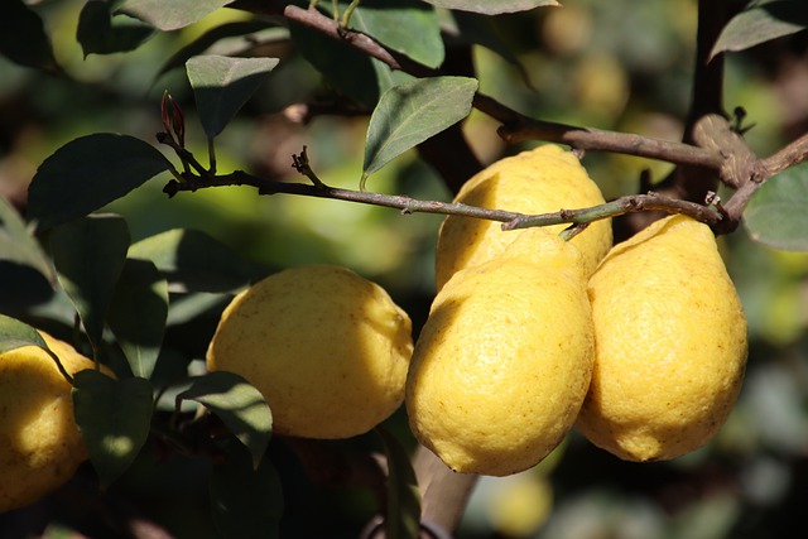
Prompt: how far away is the ripe lemon @ (664, 342) from the camera in this shot
Give it in cm.
Response: 58.0 centimetres

Prompt: Camera distance of the leaf @ (90, 176)? Give it in cm.
Response: 60.0 centimetres

Prompt: Checking: how far is the lemon @ (503, 357) from my camera right now? Give it in cm.
Response: 57.0 centimetres

Prompt: Which is farther from the spot the photo was taken from, the spot at (706, 35) or the spot at (476, 439)?
Response: The spot at (706, 35)

